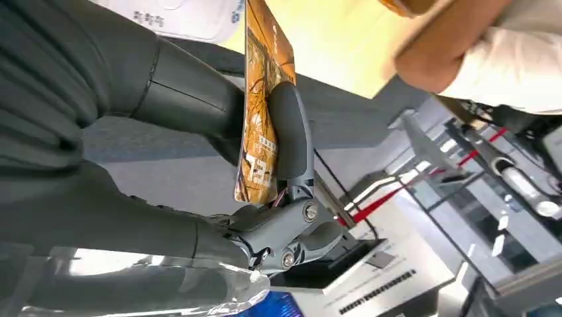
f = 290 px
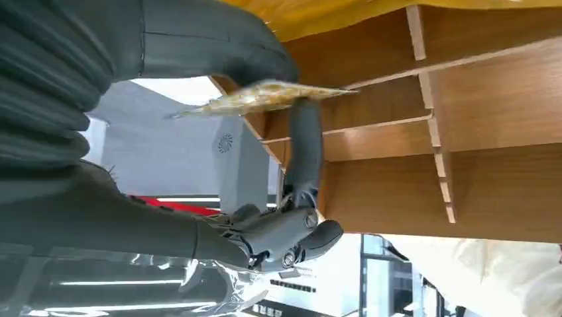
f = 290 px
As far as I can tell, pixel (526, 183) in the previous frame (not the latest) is 1.56 m from the camera.
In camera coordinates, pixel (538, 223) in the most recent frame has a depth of 0.17 m.
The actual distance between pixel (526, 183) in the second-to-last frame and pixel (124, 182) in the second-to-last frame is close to 2.26 m.
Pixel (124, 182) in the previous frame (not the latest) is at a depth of 1.65 m.
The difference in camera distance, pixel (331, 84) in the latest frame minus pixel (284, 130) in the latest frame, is -0.04 m.
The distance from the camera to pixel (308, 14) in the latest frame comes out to 0.12 m.
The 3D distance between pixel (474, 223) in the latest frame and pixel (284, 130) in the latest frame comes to 0.14 m.
